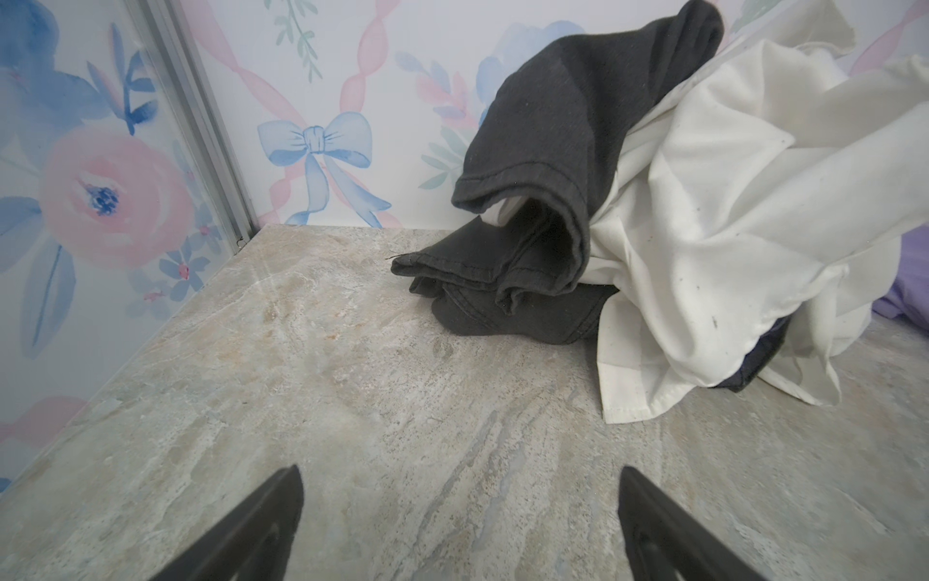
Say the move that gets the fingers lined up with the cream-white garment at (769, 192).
Adjust 15.3 cm right and 6.0 cm up.
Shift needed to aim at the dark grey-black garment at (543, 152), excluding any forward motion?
4.7 cm right and 7.5 cm up.
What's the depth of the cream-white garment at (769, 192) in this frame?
The depth is 15.7 cm.
